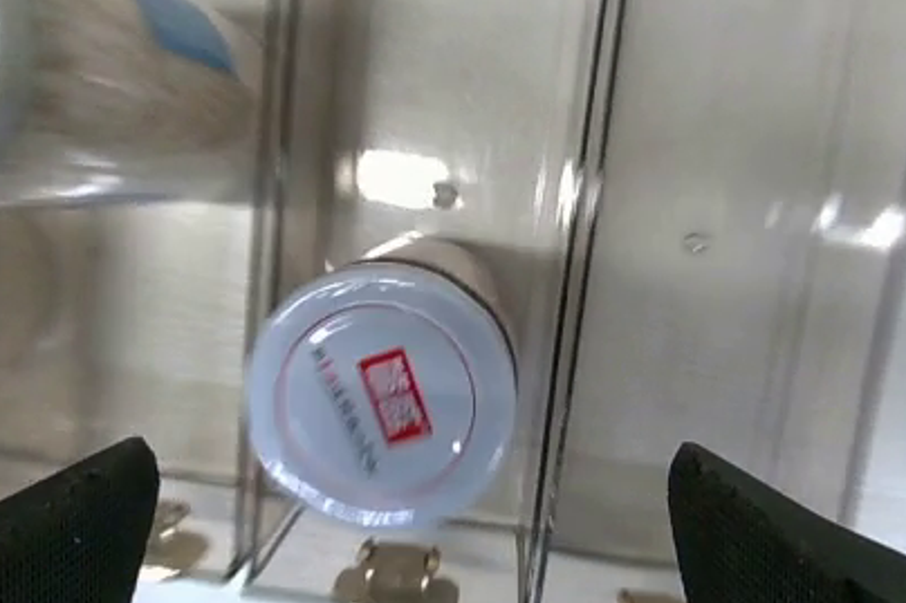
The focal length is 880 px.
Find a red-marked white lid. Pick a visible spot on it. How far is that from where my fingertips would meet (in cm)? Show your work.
Where the fingertips would meet: at (409, 461), depth ≈ 14.9 cm
Red-marked white lid: at (382, 370), depth ≈ 19.0 cm
Ahead = object depth - fingertip depth = 19.0 - 14.9 = 4.1 cm
Right of the fingertips ≈ -0.7 cm
Down from the fingertips ≈ -1.4 cm
Distance = √(ahead² + right² + down²) = √(4.1² + (-0.7)² + (-1.4)²) = 4.4 cm
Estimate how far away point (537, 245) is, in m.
0.280
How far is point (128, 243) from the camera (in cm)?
29.2
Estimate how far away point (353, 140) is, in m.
0.279
